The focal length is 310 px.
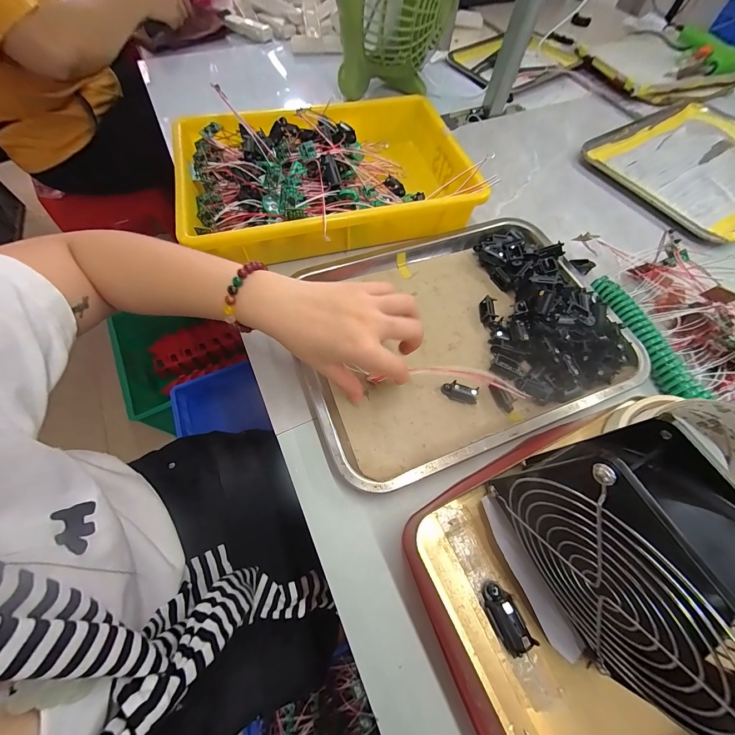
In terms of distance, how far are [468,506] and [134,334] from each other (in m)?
1.245

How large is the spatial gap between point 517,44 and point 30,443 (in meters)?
0.775

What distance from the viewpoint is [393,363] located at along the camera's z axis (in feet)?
0.860

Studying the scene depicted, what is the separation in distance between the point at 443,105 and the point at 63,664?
84.0cm

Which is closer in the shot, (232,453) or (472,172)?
(472,172)

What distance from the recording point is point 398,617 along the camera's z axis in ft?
0.800

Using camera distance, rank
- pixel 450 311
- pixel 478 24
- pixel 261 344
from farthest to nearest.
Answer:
pixel 478 24 → pixel 450 311 → pixel 261 344

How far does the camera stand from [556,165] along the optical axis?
1.675ft

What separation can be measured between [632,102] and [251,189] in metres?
0.775

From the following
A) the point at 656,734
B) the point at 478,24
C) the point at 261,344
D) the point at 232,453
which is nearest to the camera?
the point at 656,734

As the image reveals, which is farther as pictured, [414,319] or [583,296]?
[583,296]

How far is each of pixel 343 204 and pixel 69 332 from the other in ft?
0.937

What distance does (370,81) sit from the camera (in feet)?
1.913

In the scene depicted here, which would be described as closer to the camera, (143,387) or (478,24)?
(478,24)

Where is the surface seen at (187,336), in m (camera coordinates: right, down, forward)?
(-0.662, -0.113, 1.134)

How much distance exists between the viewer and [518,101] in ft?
2.035

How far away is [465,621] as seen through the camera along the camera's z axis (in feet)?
0.628

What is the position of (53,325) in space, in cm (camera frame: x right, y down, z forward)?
(-23.1, -3.1, 22.8)

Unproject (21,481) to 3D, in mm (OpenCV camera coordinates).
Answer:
(-195, 64, 174)

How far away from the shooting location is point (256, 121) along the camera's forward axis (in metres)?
0.445

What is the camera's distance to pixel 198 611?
0.268m

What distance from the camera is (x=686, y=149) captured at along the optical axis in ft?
1.669

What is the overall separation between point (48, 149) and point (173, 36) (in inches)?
14.85
